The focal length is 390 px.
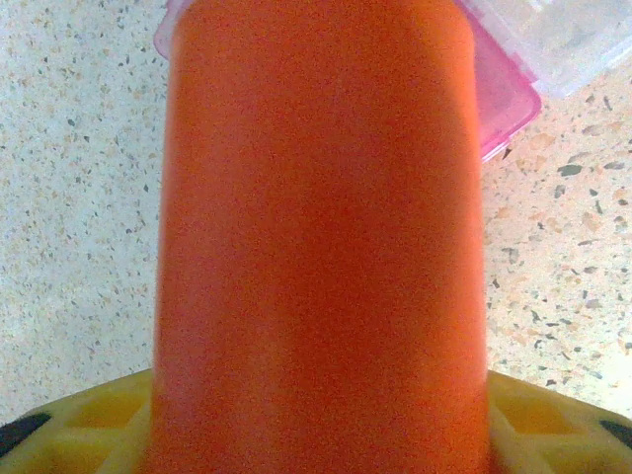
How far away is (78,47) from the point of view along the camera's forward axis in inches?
6.49

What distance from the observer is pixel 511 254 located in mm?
111

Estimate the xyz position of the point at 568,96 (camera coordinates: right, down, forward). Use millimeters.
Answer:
(64, -36, 97)

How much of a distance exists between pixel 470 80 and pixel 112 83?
0.503ft

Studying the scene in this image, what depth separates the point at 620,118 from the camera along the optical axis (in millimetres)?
94

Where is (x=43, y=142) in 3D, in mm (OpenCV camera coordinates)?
(-136, -47, 190)

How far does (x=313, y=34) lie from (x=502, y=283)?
0.305ft

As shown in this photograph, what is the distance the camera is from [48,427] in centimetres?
5.9

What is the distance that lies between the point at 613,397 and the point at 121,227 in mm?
197

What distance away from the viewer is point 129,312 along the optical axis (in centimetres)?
19.3

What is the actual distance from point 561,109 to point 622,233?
0.036 metres

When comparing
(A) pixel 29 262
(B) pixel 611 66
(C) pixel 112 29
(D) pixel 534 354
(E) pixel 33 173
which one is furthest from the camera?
(A) pixel 29 262

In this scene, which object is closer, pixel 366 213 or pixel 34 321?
pixel 366 213

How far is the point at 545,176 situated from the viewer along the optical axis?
0.103 metres

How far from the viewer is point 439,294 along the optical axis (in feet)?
0.178

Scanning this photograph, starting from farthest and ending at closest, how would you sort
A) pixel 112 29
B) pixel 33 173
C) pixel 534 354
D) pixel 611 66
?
pixel 33 173 → pixel 112 29 → pixel 534 354 → pixel 611 66

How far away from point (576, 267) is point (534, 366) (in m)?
0.034

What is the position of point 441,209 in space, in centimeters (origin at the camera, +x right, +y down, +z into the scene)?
(1.8, -0.4, 5.6)

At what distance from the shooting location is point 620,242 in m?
0.099

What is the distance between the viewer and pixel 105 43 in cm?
15.8

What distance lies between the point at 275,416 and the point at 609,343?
4.08 inches

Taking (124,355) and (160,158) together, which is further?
(124,355)
